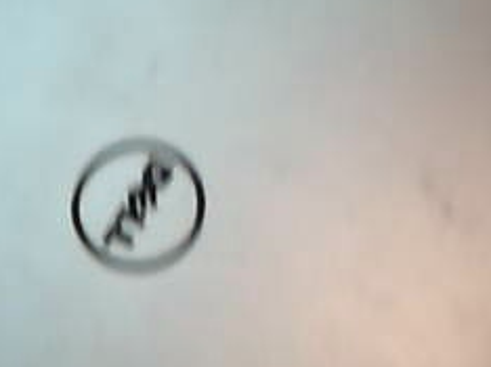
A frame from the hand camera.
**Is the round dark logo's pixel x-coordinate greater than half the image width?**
no

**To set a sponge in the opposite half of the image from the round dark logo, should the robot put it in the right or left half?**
right

